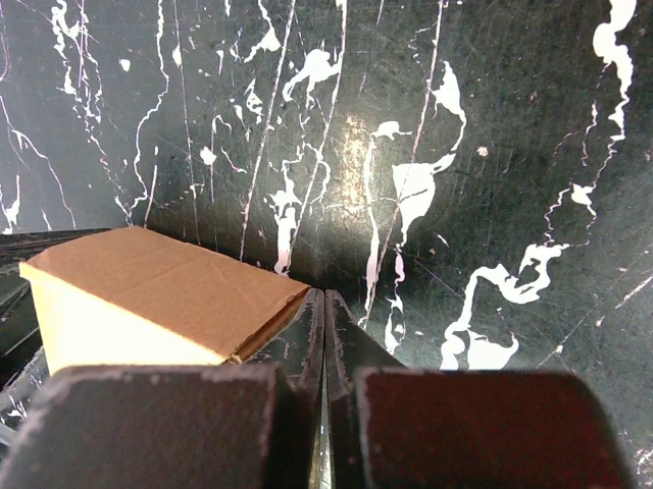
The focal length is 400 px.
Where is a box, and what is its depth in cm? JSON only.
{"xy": [130, 295], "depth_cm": 12.8}
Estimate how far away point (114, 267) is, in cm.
14.2
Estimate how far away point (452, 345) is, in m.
0.138
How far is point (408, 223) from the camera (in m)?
0.129
